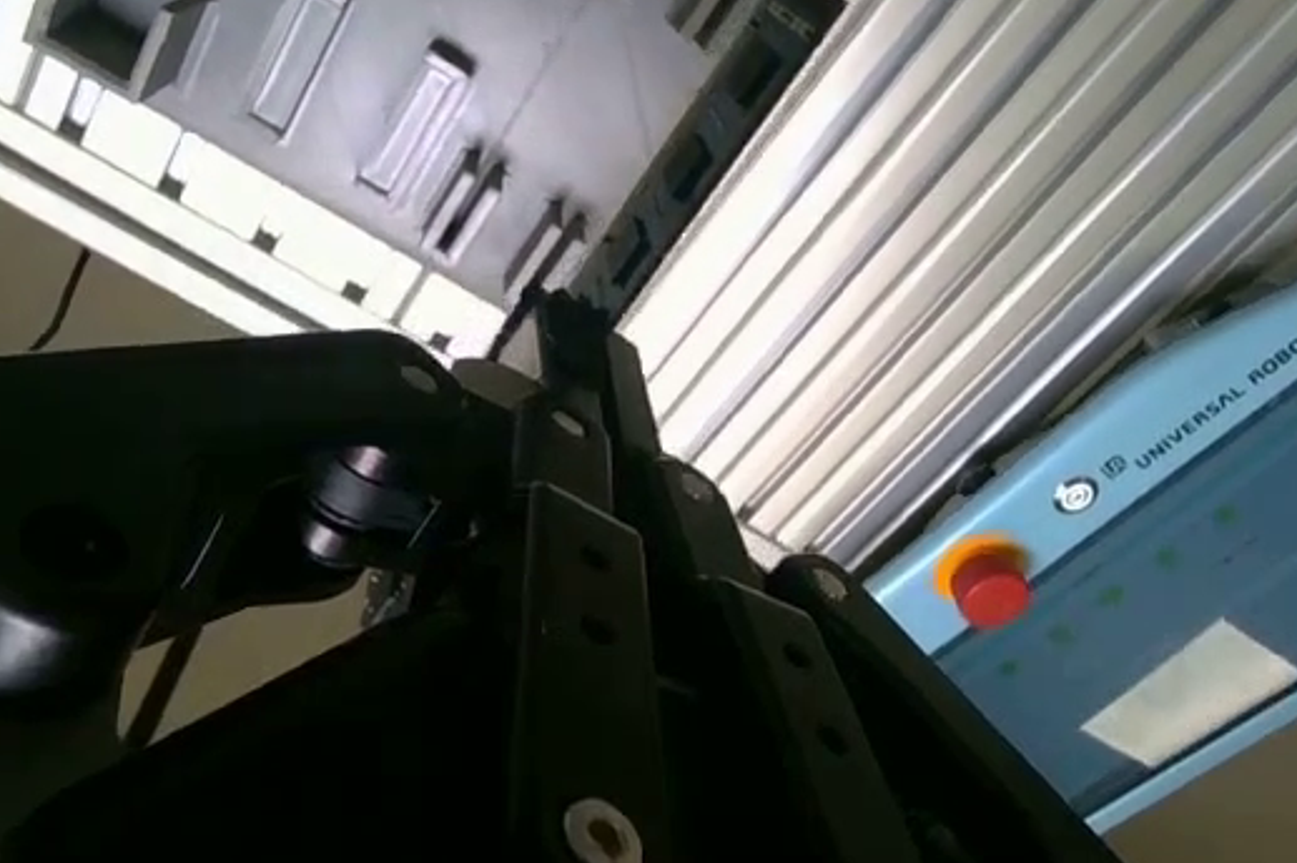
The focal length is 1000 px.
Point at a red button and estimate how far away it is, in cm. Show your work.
Position in the image: (989, 588)
Edges: (958, 606), (1021, 574)
Span in pixels = √((1021 - 958)² + (606 - 574)²) = 71 px
Actual span ≈ 2.7 cm
Depth = focal length × actual span / span in pixels = 1000 × 2.7 / 71 = 38.0 cm
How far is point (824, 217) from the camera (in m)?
0.380
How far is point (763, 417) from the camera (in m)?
0.425
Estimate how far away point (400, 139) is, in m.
0.352
